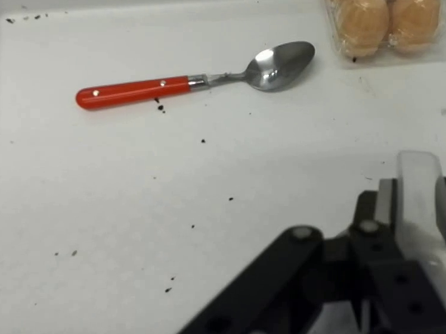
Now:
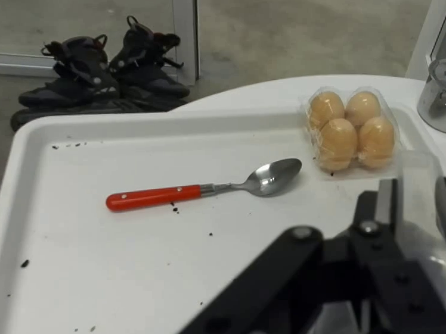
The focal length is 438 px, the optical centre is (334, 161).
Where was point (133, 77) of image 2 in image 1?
out of view
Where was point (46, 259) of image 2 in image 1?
[15, 171]
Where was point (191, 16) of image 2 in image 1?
out of view
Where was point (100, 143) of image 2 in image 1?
[64, 15]
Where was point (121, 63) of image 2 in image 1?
out of view
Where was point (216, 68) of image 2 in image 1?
out of view
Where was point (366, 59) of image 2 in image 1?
out of view
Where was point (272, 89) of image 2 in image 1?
out of view
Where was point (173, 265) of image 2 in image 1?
[161, 180]
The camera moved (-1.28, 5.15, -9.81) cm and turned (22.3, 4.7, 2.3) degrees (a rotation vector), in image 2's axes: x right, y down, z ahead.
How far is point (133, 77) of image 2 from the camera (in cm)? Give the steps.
Same point in image 1: out of view, so can't triangulate
Depth ≈ 152.3 cm
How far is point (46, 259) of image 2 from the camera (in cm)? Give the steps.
Same point in image 1: (15, 171)
Lens distortion: small
With the camera's turn undone = (15, 171) rotated by (-22.3, -4.7, -2.3) degrees = (-77, 377)
Shift in x = -77 - 46 = -123 px
Pixels from centre = -77 - 334 = -411 px
Depth = (focal length × move right - pixels from centre × move ahead) / shift = (438 × (-1.28) - (-411) × (-9.81)) / (-123) = (-560.64 - 4031.91) / (-123) = -4592.55 / (-123) = 37.3 cm
